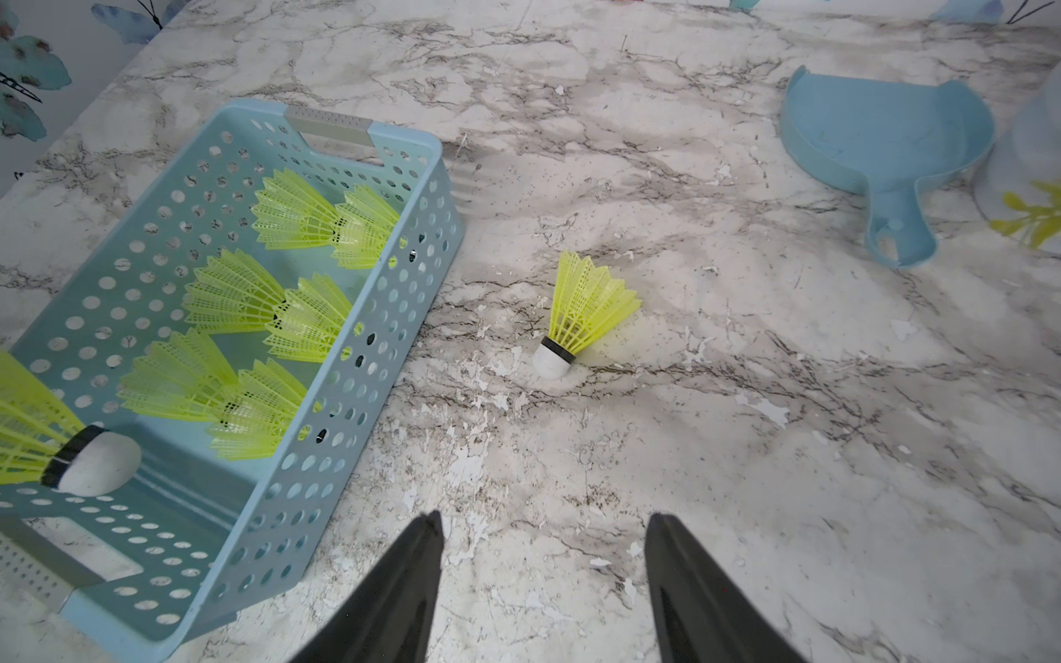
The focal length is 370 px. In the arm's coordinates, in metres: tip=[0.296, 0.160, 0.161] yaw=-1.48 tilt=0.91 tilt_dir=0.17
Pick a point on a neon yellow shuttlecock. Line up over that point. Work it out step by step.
Neon yellow shuttlecock: at (234, 298)
Spot straight below the gripper: (559, 527)
Offset right in the picture: about -0.232 m
Offset up in the picture: about 0.139 m
Picture right, in the arm's axes = (cos(yaw), sin(yaw)) = (cos(-1.48), sin(-1.48)) = (0.091, -0.996)
Picture up, in the arm's axes = (-sin(yaw), cos(yaw)) = (0.996, 0.091)
Move = offset right * picture right + offset up * picture up = -0.232 * (0.091, -0.996) + 0.139 * (0.996, 0.091) = (0.117, 0.244) m
New position = tip + move = (0.296, 0.160) + (0.117, 0.244) = (0.413, 0.404) m
Distance to move = sqrt(0.117^2 + 0.244^2) = 0.271 m
Lined up before the move (within 0.02 m)? 0.271 >= 0.02, so no
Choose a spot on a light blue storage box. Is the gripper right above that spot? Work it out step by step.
Light blue storage box: at (260, 530)
Spot straight below the gripper: (559, 527)
Offset right in the picture: about -0.145 m
Offset up in the picture: about -0.002 m
Picture right, in the arm's axes = (cos(yaw), sin(yaw)) = (cos(-1.48), sin(-1.48)) = (0.091, -0.996)
Picture up, in the arm's axes = (-sin(yaw), cos(yaw)) = (0.996, 0.091)
Move = offset right * picture right + offset up * picture up = -0.145 * (0.091, -0.996) + (-0.002) * (0.996, 0.091) = (-0.015, 0.144) m
New position = tip + move = (0.296, 0.160) + (-0.015, 0.144) = (0.281, 0.304) m
Distance to move = sqrt((-0.015)^2 + 0.144^2) = 0.145 m
Lined up (within 0.02 m)? 0.145 >= 0.02, so no
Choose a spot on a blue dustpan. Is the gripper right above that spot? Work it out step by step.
Blue dustpan: at (882, 139)
Spot straight below the gripper: (559, 527)
Offset right in the picture: about 0.269 m
Offset up in the picture: about 0.267 m
Picture right, in the arm's axes = (cos(yaw), sin(yaw)) = (cos(-1.48), sin(-1.48)) = (0.091, -0.996)
Picture up, in the arm's axes = (-sin(yaw), cos(yaw)) = (0.996, 0.091)
Move = offset right * picture right + offset up * picture up = 0.269 * (0.091, -0.996) + 0.267 * (0.996, 0.091) = (0.290, -0.244) m
New position = tip + move = (0.296, 0.160) + (0.290, -0.244) = (0.586, -0.084) m
Distance to move = sqrt(0.290^2 + (-0.244)^2) = 0.379 m
Lined up (within 0.02 m)? 0.379 >= 0.02, so no
